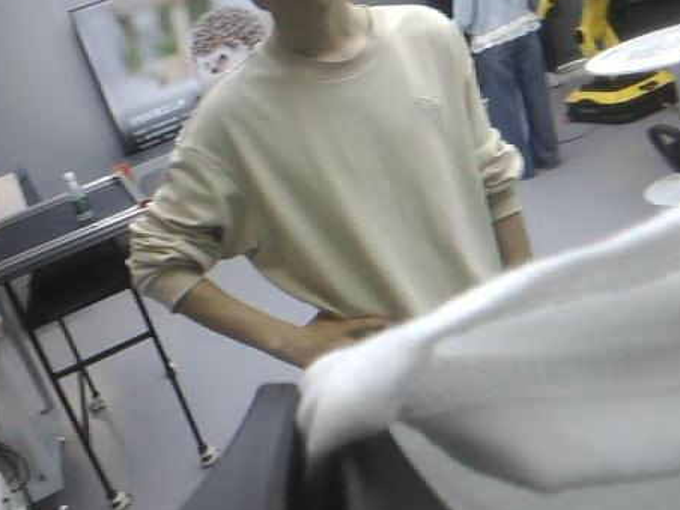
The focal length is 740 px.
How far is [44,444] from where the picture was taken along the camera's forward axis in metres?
3.197

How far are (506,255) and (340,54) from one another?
428 millimetres

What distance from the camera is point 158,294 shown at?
1209mm

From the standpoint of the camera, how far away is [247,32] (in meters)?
6.074

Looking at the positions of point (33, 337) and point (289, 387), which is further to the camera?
point (33, 337)

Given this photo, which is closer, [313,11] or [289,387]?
[289,387]

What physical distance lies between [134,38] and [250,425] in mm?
6265

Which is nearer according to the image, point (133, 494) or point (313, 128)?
point (313, 128)

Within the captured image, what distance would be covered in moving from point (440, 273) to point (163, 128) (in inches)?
208.36

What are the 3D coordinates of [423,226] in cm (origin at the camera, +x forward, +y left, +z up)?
(111.2, -12.4, 4.3)

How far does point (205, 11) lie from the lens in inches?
235.45

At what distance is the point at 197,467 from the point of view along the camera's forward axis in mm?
3069

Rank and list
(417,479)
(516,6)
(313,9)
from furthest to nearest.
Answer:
1. (516,6)
2. (313,9)
3. (417,479)

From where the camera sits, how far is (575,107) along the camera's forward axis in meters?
5.374

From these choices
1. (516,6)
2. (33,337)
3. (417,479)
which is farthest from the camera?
(516,6)

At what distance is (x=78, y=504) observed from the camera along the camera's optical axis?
3102 millimetres

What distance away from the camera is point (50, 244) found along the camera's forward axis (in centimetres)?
287.1

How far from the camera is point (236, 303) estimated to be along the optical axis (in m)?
1.201

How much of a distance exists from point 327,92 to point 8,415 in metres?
2.535

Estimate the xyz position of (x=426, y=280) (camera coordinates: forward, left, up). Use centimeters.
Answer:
(112.5, -13.0, -3.8)

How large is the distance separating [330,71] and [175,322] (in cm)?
381.1

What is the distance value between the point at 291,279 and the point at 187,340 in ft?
10.814

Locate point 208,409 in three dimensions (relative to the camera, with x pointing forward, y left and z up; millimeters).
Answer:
(3489, 618, -728)
